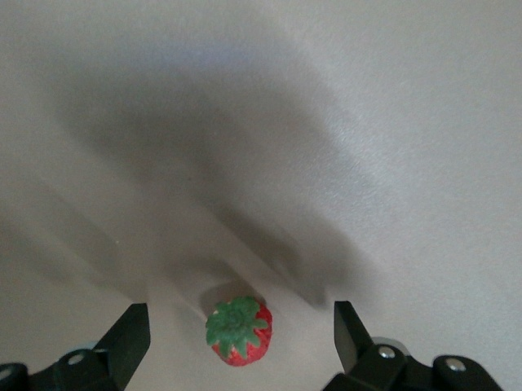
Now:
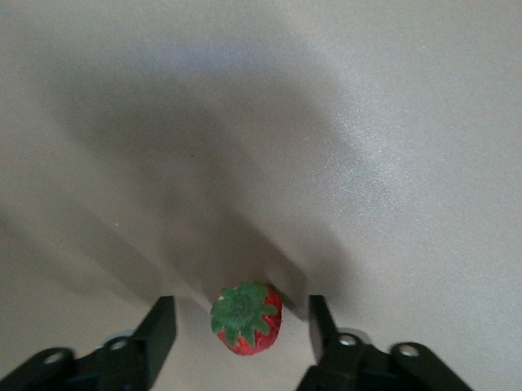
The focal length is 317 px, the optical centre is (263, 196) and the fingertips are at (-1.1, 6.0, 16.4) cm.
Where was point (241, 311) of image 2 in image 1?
[234, 325]
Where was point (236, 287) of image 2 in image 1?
[229, 301]
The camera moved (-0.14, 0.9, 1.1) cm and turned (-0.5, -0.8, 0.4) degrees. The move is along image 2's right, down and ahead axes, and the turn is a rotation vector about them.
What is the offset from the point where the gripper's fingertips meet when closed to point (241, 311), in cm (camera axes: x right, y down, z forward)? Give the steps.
Match in image 1: (234, 325)
Lens distortion: small
With the camera's turn undone = (234, 325) rotated by (0.5, 0.8, -0.4) degrees = (239, 322)
Parallax in y = 322 - 311 = 11 px
Pixels from centre = 322 - 196 = 126 px
Depth = (focal length * move down - pixels from centre * move ahead) / parallax = (317 * 0.9 - 126 * 1.1) / 11 = (285.3 - 138.6) / 11 = 146.7 / 11 = 13.3 cm
Right of the camera = (x - centre x) * depth / focal length = (241 - 263) * 13.3 / 317 = -0.9 cm
Down from the camera = (y - centre y) * depth / focal length = (311 - 196) * 13.3 / 317 = 4.8 cm
From the fingertips = (right, down, depth) - fingertips = (-0.9, 4.8, 13.3) - (-1.1, 6.0, 16.4) = (0.2, -1.2, -3.1) cm
Would closing now pinch that exact spot? maybe
